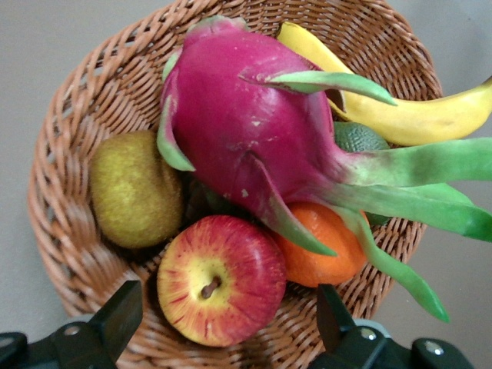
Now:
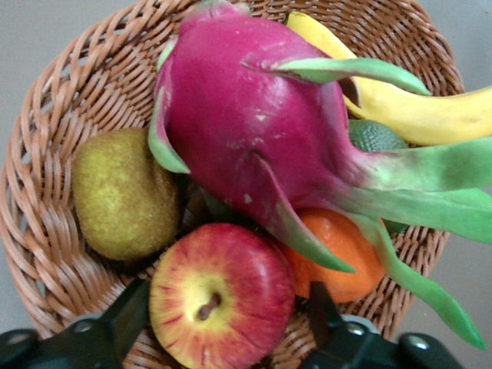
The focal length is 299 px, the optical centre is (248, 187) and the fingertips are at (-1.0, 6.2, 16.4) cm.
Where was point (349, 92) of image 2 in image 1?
[335, 98]
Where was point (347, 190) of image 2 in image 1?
[331, 185]
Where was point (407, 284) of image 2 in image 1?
[384, 269]
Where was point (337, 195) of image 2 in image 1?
[323, 190]
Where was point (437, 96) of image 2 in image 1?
[417, 100]
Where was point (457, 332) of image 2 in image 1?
[427, 309]
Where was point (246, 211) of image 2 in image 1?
[243, 204]
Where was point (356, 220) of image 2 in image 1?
[340, 212]
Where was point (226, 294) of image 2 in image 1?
[225, 276]
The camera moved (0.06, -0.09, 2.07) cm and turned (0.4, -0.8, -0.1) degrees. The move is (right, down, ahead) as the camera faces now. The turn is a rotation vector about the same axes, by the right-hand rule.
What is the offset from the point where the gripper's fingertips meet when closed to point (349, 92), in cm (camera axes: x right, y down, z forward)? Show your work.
In image 1: (335, 98)
Lens distortion: small
Without the rotation = (335, 98) rotated by (-0.4, 0.8, 0.1) degrees = (340, 100)
Disparity in x = 340 - 349 = -9 px, too small to triangulate
Depth by eye ≈ 17.8 cm
Right of the camera = (x - centre x) * depth / focal length = (349 - 248) * 17.8 / 299 = 6.0 cm
Down from the camera = (y - centre y) * depth / focal length = (92 - 187) * 17.8 / 299 = -5.7 cm
From the fingertips = (right, down, depth) - fingertips = (6.0, -5.7, 17.8) - (-1.0, 6.2, 16.4) = (7.0, -11.9, 1.4) cm
Between the fingers? no
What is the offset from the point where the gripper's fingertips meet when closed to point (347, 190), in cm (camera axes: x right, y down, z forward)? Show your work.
In image 1: (331, 185)
Lens distortion: small
Without the rotation = (331, 185) rotated by (-0.4, 0.8, 0.1) degrees = (336, 187)
Disparity in x = 336 - 347 = -11 px
Pixels from centre = 336 - 248 = 88 px
Depth = (focal length * move right - pixels from centre * move ahead) / disparity = (299 * 0.06 - 88 * 2.07) / (-11) = (17.94 - 182.16) / (-11) = -164.22 / (-11) = 14.9 cm
Right of the camera = (x - centre x) * depth / focal length = (347 - 248) * 14.9 / 299 = 4.9 cm
Down from the camera = (y - centre y) * depth / focal length = (190 - 187) * 14.9 / 299 = 0.1 cm
From the fingertips = (right, down, depth) - fingertips = (4.9, 0.1, 14.9) - (-1.0, 6.2, 16.4) = (5.9, -6.1, -1.5) cm
Between the fingers? no
